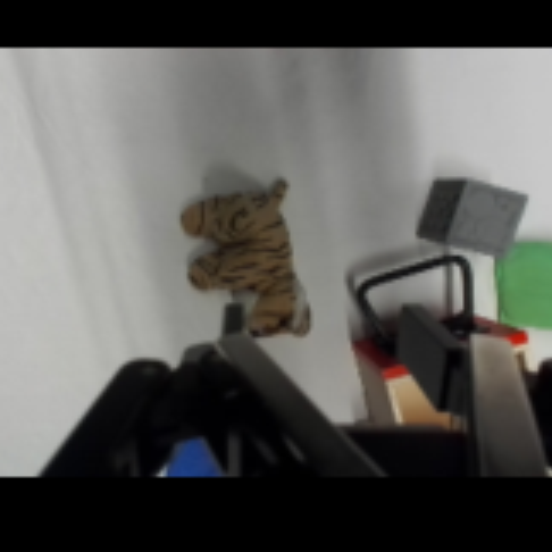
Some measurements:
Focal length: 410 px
- Which is the more faraway one, the small grey cube seen at [471, 212] or the black handle seen at [414, 287]?
(A) the small grey cube
(B) the black handle
- B
- Check whether the distance from the camera to the point at [195, 114] is below 0.5 m.
(A) No
(B) Yes
- B
- Which has the lower depth value, the point at [148, 345] or the tiger seen at [250, 260]?
(A) the point at [148, 345]
(B) the tiger seen at [250, 260]
- B
- Checking: how far is the point at [281, 301] from my camera right now?
(A) 0.085 m
(B) 0.687 m
(C) 0.171 m
(D) 0.342 m
- D
- Between the point at [267, 264] and the small grey cube seen at [471, 212], how far is it?
(A) 0.106 m
(B) 0.065 m
(C) 0.174 m
- C
